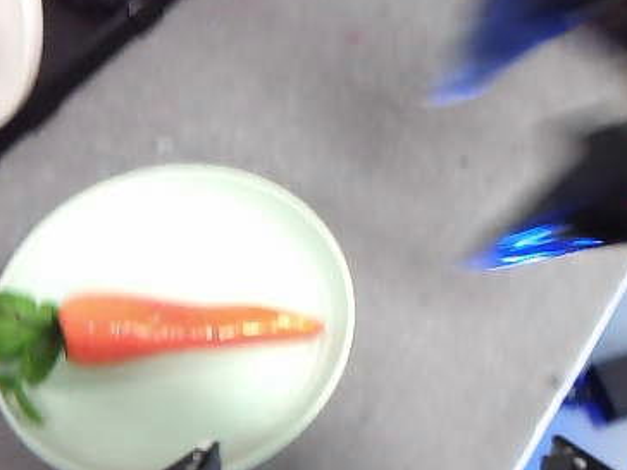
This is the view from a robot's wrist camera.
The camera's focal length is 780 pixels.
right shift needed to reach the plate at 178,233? No
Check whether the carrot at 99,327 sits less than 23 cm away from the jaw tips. No
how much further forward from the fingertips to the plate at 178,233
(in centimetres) 34.9 cm
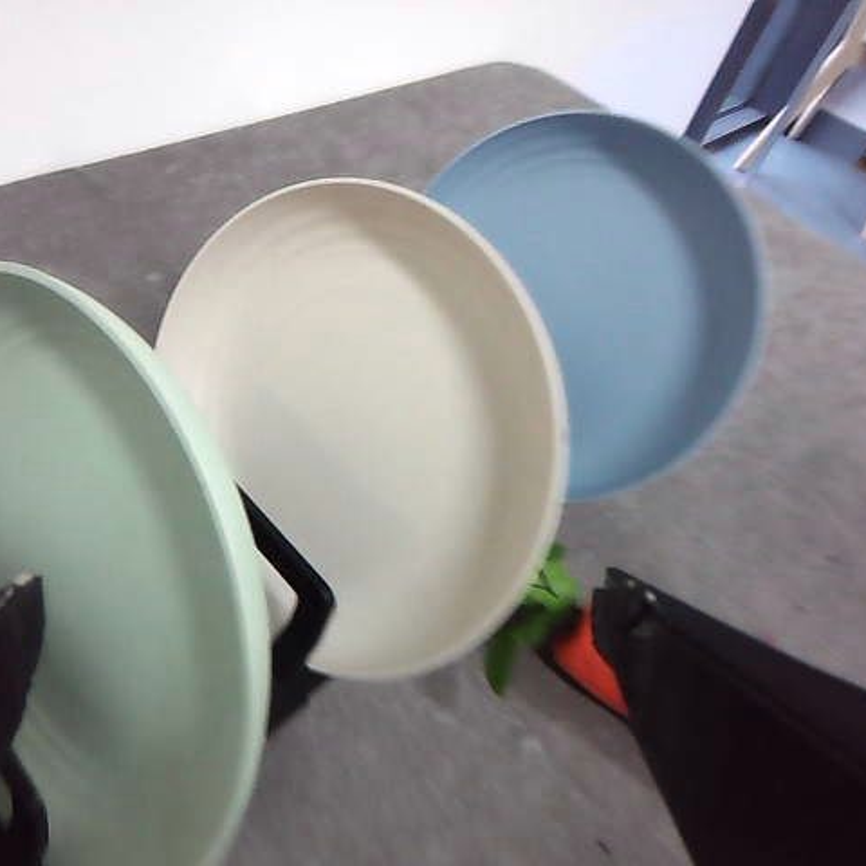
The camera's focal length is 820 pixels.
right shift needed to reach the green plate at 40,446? No
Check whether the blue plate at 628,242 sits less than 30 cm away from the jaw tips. No
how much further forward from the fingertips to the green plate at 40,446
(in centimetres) 15.9 cm
